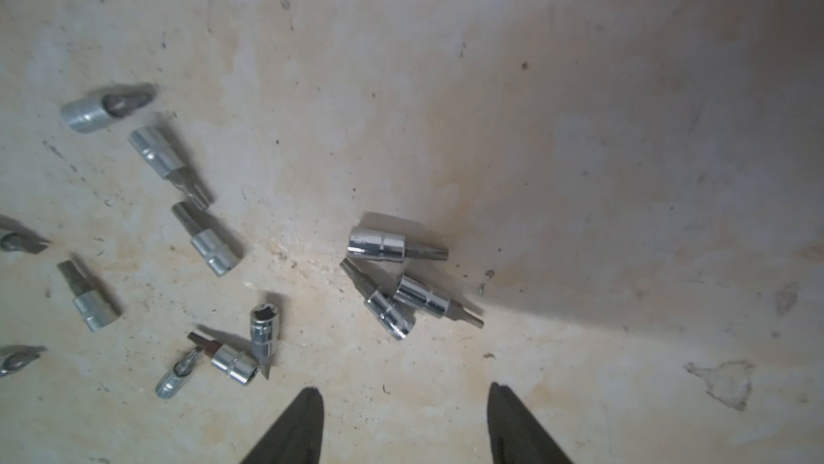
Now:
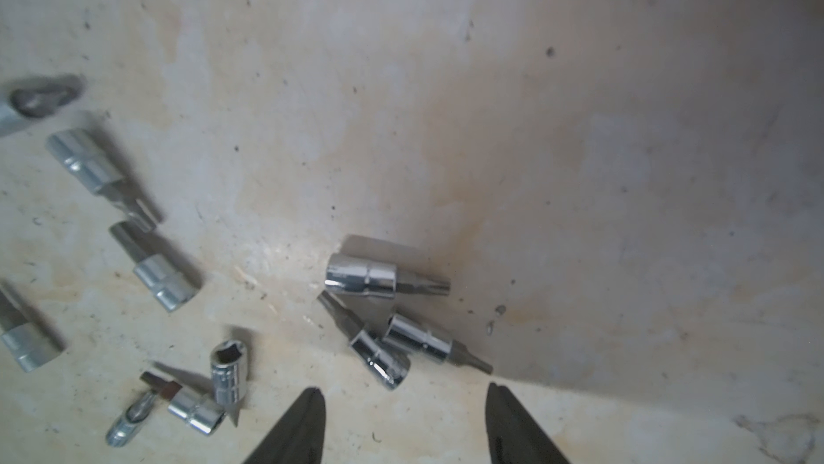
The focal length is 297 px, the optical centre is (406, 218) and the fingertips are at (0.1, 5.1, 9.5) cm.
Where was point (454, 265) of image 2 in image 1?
[451, 236]
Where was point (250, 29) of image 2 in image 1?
[293, 48]
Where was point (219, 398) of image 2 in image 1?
[256, 351]
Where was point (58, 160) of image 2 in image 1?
[138, 150]
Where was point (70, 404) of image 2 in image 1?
[122, 365]
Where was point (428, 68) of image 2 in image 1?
[430, 78]
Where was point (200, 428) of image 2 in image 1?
[238, 378]
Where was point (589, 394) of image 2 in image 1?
[564, 346]
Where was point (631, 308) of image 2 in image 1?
[595, 270]
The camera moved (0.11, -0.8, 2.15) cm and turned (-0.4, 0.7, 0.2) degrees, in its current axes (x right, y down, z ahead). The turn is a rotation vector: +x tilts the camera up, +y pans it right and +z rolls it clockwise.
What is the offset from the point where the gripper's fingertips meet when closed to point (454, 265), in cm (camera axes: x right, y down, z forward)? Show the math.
Match in image 1: (451, 236)
Lens distortion: small
Corrected for the turn = (451, 236) rotated by (0.4, -0.7, -0.2) degrees = (447, 234)
Parallax in y = 234 - 265 = -31 px
Pixels from centre = 234 - 218 = 16 px
Depth = (focal length · move down - pixels from centre · move ahead) / parallax = (297 · (-0.8) - 16 · 2.15) / (-31) = (-237.6 - 34.4) / (-31) = -272 / (-31) = 8.8 cm
Right of the camera = (x - centre x) · depth / focal length = (454 - 406) · 8.8 / 297 = 1.4 cm
Down from the camera = (y - centre y) · depth / focal length = (265 - 218) · 8.8 / 297 = 1.4 cm
From the fingertips = (right, down, depth) - fingertips = (1.4, 1.4, 8.8) - (0.1, 5.1, 9.5) = (1.3, -3.7, -0.7) cm
Between the fingers? no
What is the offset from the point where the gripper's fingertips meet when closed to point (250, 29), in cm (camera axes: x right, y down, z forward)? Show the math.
Match in image 1: (293, 48)
Lens distortion: small
Corrected for the turn = (293, 48) rotated by (0.4, -0.7, -0.2) degrees = (288, 45)
Parallax in x = 288 - 250 = 38 px
Pixels from centre = 288 - 406 = -118 px
Depth = (focal length · move right - pixels from centre · move ahead) / parallax = (297 · 0.11 - (-118) · 2.15) / 38 = (32.67 - (-253.7)) / 38 = 286.37 / 38 = 7.5 cm
Right of the camera ≈ -4.0 cm
Down from the camera ≈ -4.5 cm
From the fingertips = (right, down, depth) - fingertips = (-4.0, -4.5, 7.5) - (0.1, 5.1, 9.5) = (-4.1, -9.6, -2.0) cm
Between the fingers? no
